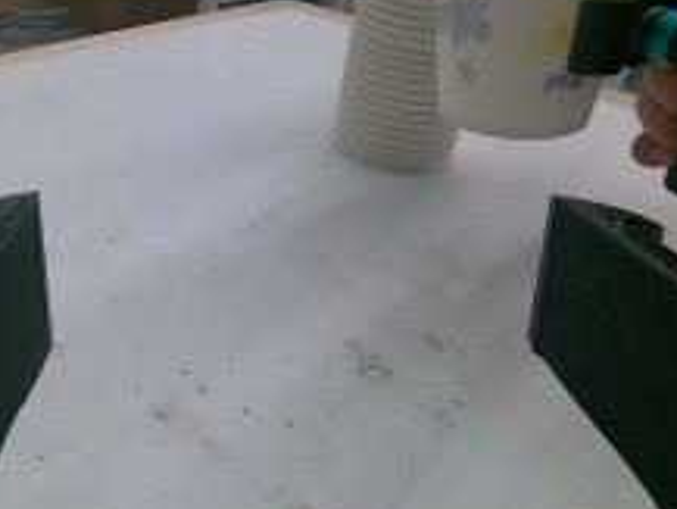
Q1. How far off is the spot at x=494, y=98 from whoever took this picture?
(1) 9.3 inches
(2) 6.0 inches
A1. 1

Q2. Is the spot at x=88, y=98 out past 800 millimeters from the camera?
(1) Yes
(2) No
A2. 2

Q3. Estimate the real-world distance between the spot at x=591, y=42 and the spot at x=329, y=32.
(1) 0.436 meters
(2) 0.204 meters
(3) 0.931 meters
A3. 1

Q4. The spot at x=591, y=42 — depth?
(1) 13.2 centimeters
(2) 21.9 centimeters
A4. 2

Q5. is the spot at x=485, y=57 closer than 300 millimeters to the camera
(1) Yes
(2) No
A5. 1

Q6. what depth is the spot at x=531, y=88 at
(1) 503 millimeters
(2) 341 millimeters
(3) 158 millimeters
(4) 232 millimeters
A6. 4

